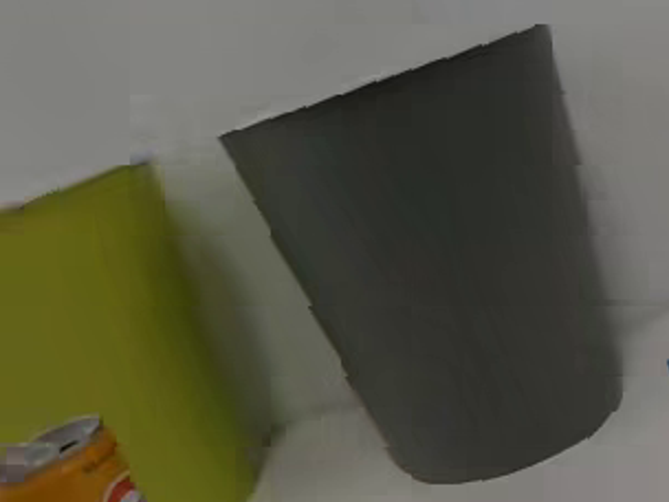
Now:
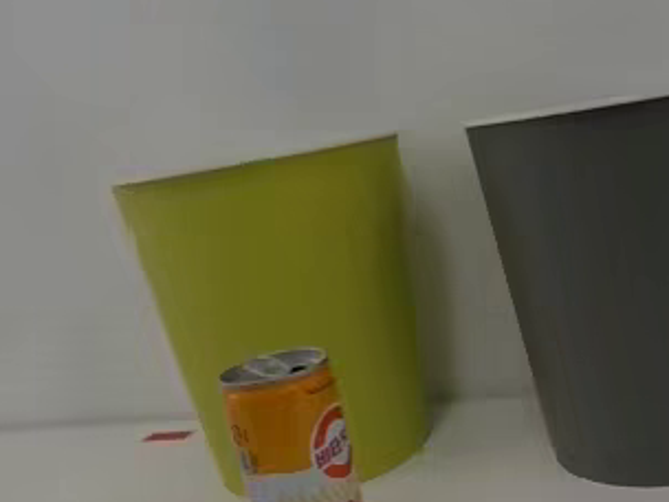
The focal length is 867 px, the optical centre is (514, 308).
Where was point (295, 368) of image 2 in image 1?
[65, 446]
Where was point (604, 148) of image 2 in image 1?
[370, 132]
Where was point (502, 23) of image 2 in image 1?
[244, 18]
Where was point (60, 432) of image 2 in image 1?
out of view
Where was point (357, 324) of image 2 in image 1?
[147, 376]
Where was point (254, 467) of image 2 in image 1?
out of view
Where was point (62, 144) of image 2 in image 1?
out of view
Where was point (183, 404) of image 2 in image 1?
out of view
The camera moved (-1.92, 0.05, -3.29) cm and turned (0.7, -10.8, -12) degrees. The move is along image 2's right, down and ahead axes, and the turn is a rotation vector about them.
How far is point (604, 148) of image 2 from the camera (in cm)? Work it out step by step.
Same point in image 1: (370, 132)
Lens distortion: small
Corrected for the turn = (370, 132) rotated by (-0.7, 10.8, 12) degrees = (572, 136)
Disparity in x = 572 - 604 = -32 px
Pixels from centre = 572 - 514 = 58 px
Depth = (focal length * move right - pixels from centre * move ahead) / disparity = (867 * (-1.92) - 58 * (-3.29)) / (-32) = (-1664.64 - (-190.82)) / (-32) = -1473.82 / (-32) = 46.1 cm
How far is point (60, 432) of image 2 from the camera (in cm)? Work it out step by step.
Same point in image 1: out of view, so can't triangulate
Estimated depth ≈ 81.6 cm
